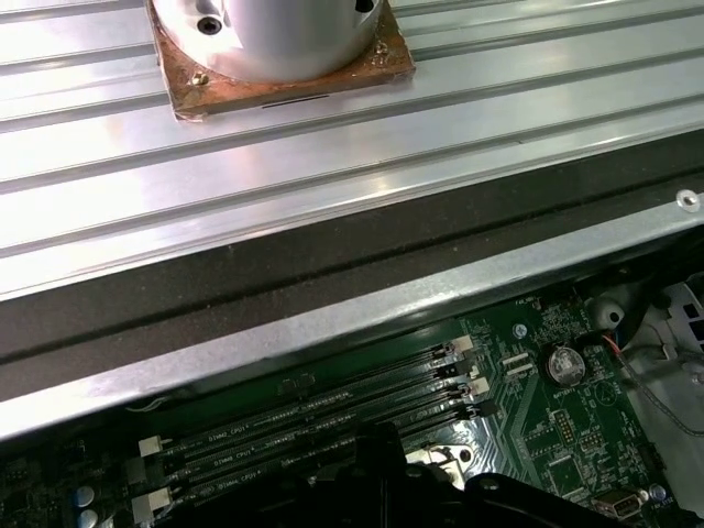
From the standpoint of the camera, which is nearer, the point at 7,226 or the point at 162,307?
the point at 162,307

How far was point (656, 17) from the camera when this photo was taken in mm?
340

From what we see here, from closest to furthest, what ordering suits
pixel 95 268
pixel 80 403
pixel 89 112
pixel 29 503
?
pixel 80 403
pixel 29 503
pixel 95 268
pixel 89 112

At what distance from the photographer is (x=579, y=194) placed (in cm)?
7.9

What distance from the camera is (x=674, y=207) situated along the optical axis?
0.271ft

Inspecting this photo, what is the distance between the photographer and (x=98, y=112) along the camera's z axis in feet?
0.852

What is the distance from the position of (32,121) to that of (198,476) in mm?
224

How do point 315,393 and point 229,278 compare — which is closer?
point 229,278

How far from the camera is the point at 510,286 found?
76 millimetres

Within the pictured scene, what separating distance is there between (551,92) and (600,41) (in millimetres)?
69

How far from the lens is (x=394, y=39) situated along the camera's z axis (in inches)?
11.47

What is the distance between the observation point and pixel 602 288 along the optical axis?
0.250 m

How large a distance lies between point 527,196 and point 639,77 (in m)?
0.330

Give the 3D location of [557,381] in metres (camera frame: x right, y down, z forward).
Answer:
(0.103, 0.057, 0.218)

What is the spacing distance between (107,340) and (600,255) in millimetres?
82

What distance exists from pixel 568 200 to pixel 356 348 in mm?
148

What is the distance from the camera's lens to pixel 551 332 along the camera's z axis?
0.232m

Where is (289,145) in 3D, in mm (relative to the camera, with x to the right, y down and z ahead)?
(-39, -77, 270)

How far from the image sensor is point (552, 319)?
234 millimetres

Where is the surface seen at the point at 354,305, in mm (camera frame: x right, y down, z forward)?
(0, 6, 68)

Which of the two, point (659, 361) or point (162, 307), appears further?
point (659, 361)

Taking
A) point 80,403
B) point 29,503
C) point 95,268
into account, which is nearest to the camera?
point 80,403
